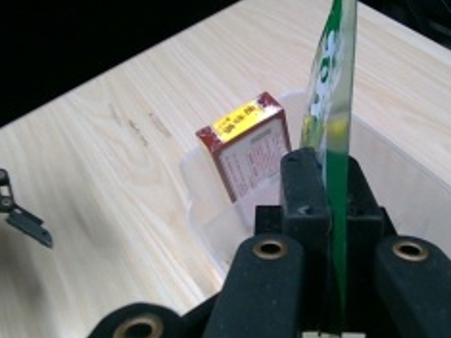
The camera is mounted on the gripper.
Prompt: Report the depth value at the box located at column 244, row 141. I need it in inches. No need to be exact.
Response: 11 inches.

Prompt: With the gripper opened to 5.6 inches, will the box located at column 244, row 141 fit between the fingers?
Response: Yep.

